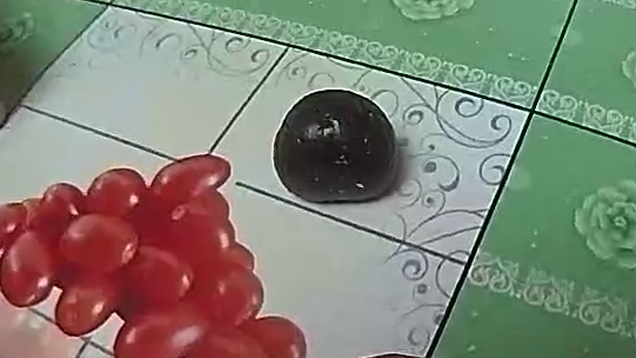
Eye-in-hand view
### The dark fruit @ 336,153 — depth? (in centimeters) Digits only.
14.9

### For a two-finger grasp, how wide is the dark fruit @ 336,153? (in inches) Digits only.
1.0

